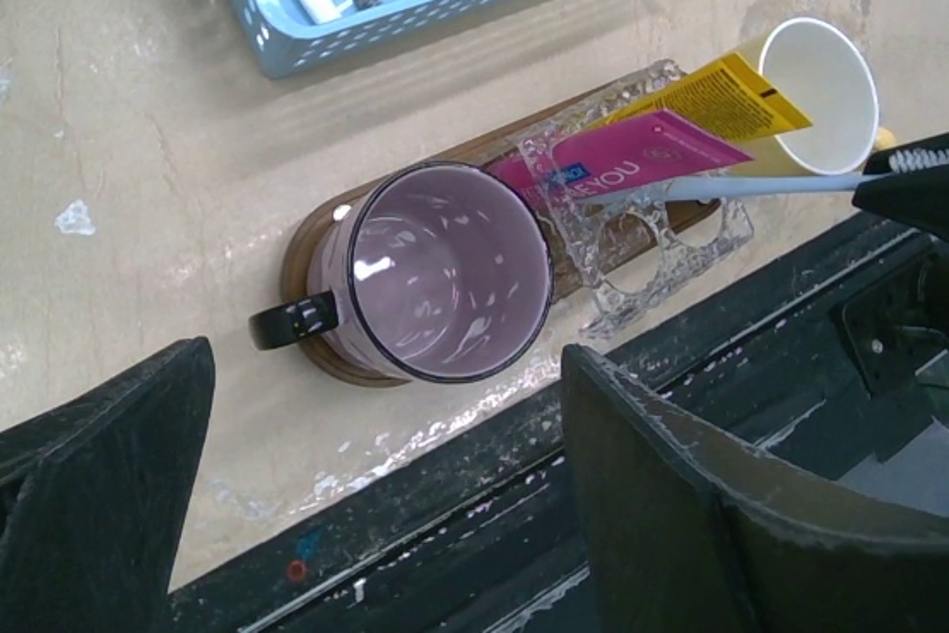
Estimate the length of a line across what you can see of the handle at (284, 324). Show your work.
Real size ≈ 3.4 cm
Edge pixels: (251, 335), (336, 309)
Size in pixels = √((336 − 251)² + (335 − 309)²) = 89 px
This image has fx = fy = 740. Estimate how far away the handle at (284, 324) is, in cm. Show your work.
Distance from the camera = focal length × real size / size in pixels = 740 × 3.4 / 89 = 28.3 cm
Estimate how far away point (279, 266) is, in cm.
38.2
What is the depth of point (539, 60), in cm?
45.9
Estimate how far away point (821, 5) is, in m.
0.56
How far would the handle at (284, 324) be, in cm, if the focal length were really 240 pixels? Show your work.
Distance from the camera = focal length × real size / size in pixels = 240 × 3.4 / 89 = 9.2 cm
